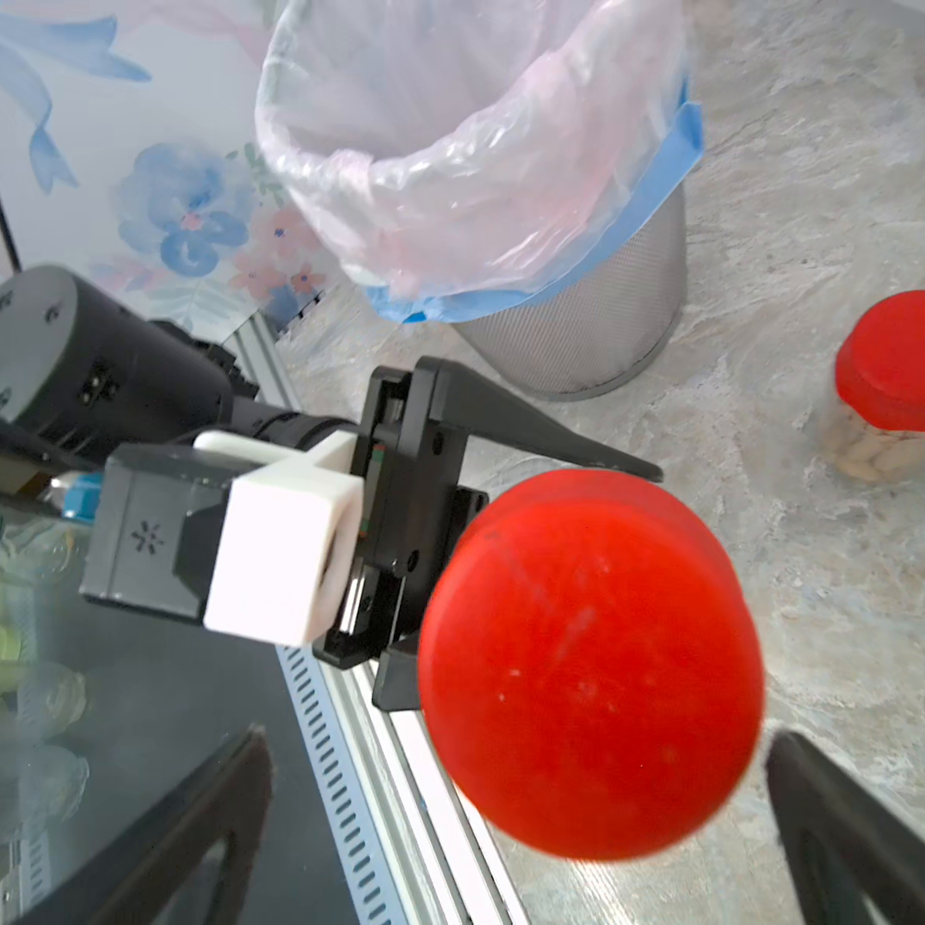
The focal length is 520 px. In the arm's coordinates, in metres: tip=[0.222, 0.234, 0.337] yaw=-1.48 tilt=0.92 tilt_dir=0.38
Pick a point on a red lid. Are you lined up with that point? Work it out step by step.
Red lid: pixel (915, 358)
Spot straight below the gripper: (529, 758)
Gap right in the image ≈ 0.151 m
Gap up in the image ≈ 0.170 m
Image right, in the arm's axes = (cos(yaw), sin(yaw)) = (cos(-1.48), sin(-1.48)) = (0.091, -0.996)
Image up, in the arm's axes = (-sin(yaw), cos(yaw)) = (0.996, 0.091)
Move = gap right * image right + gap up * image up = 0.151 * (0.091, -0.996) + 0.170 * (0.996, 0.091) = (0.183, -0.135) m
Target = tip + move = (0.222, 0.234) + (0.183, -0.135) = (0.405, 0.099) m
Length of the move = sqrt(0.183^2 + (-0.135)^2) = 0.227 m
Lined up (within 0.02 m)? 0.227 >= 0.02, so no
